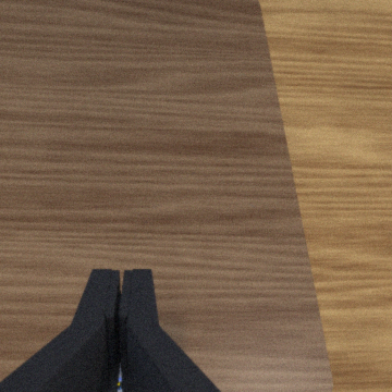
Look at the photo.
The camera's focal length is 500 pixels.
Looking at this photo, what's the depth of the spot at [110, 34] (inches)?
13.0 in.
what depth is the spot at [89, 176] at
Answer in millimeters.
274 mm.
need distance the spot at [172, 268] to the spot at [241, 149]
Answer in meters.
0.089 m.
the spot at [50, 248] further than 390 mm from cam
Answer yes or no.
No.
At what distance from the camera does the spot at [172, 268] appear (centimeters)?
25.8 cm.
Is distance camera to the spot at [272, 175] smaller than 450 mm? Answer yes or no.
Yes.
